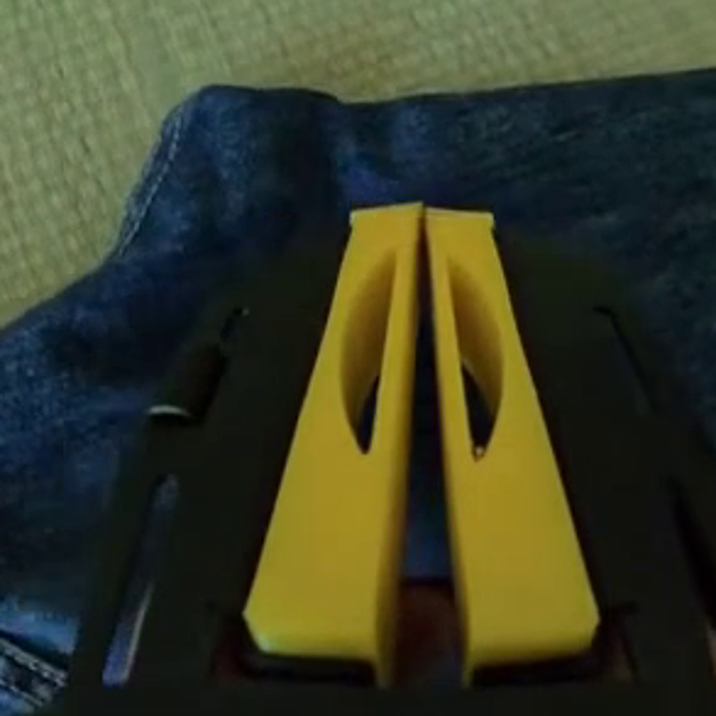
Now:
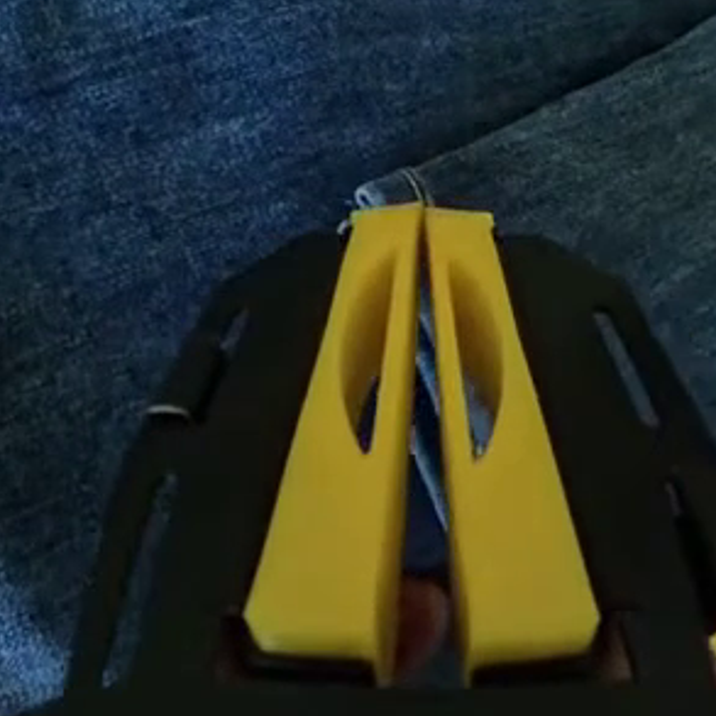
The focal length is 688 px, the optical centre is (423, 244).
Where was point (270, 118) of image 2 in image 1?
[637, 206]
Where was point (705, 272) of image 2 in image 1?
out of view
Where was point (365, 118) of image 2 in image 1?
[704, 199]
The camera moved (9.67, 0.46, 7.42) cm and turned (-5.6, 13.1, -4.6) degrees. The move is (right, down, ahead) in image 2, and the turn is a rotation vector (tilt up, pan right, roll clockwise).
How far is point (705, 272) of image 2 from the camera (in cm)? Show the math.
Same point in image 1: out of view, so can't triangulate
Estimated depth ~ 36.6 cm
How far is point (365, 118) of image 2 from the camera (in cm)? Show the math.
Same point in image 1: (704, 199)
Lens distortion: too large to triangulate
Estimated depth ~ 30.3 cm
